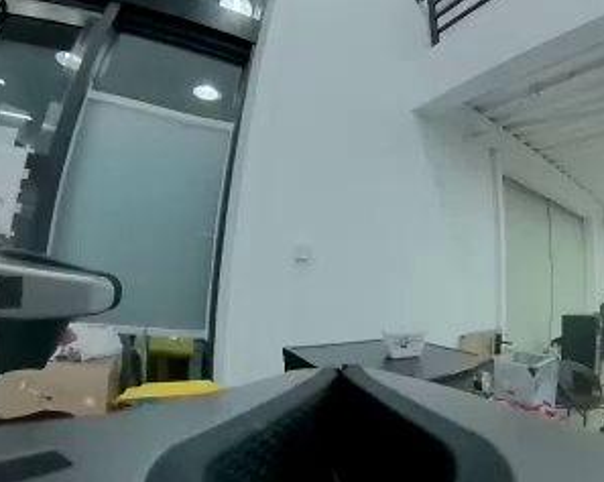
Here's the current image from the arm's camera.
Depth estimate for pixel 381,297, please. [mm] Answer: 1844mm
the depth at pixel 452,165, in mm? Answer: 2258mm
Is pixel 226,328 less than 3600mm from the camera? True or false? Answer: True
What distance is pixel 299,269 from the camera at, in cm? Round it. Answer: 162cm
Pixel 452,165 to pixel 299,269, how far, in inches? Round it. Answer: 62in
